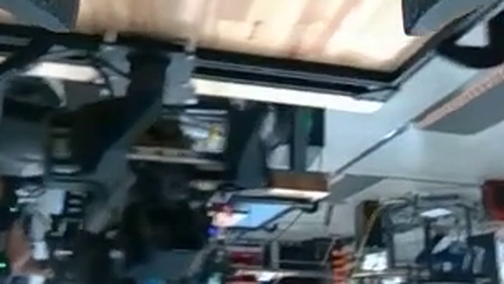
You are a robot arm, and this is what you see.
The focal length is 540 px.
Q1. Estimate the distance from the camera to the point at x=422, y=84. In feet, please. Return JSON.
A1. {"estimate_ft": 9.5}

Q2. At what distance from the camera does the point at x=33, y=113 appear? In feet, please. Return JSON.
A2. {"estimate_ft": 6.0}

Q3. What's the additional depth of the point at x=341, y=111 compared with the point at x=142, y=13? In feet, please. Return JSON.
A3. {"estimate_ft": 8.8}

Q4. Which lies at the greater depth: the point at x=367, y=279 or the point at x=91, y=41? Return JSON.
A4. {"estimate": "point at x=367, y=279"}

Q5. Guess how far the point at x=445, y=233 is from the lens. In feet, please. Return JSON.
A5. {"estimate_ft": 18.3}

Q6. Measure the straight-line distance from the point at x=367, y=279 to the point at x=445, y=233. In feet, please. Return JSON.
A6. {"estimate_ft": 3.2}

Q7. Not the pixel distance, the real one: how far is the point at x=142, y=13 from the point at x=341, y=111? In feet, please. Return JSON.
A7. {"estimate_ft": 9.1}

